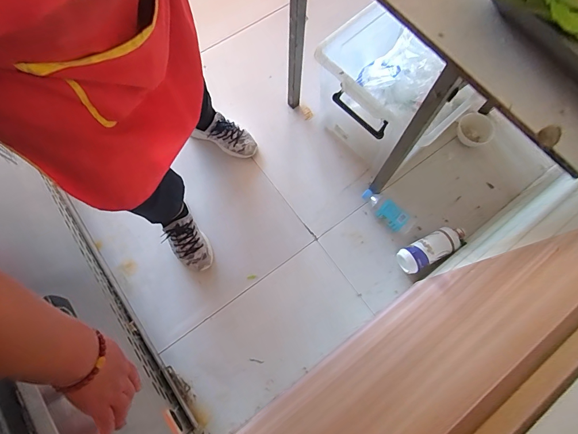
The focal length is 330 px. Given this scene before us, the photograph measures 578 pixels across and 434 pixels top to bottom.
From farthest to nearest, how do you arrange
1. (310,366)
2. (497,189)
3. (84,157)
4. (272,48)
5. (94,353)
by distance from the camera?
1. (272,48)
2. (497,189)
3. (310,366)
4. (84,157)
5. (94,353)

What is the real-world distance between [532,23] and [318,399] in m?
0.902

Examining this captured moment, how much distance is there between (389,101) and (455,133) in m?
0.400

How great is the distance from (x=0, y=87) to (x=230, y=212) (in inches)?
28.72

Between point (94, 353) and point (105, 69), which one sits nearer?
point (94, 353)

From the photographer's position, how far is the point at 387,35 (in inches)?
40.15

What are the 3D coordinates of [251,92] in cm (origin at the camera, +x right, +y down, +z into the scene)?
(-14.3, -47.6, 126.6)

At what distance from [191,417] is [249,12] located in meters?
1.590

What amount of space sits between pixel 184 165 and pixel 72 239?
0.411 metres

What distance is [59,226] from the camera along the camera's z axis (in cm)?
81.0

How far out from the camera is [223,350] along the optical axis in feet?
3.150

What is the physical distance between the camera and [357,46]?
107.1cm

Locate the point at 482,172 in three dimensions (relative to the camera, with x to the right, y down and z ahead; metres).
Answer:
(0.650, -0.148, 1.106)

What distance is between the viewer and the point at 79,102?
1.528 feet

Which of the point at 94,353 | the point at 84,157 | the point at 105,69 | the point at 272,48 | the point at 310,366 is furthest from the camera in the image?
the point at 272,48

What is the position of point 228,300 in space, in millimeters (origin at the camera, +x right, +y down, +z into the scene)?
(-184, 254, 1008)

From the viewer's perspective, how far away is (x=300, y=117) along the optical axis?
47.31 inches

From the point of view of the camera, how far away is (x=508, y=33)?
1.319 ft

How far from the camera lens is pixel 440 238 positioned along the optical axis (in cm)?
97.1

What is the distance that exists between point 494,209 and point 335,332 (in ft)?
2.096

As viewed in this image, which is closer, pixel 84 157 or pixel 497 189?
pixel 84 157

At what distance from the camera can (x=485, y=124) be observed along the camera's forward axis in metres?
1.123

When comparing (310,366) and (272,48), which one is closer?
(310,366)
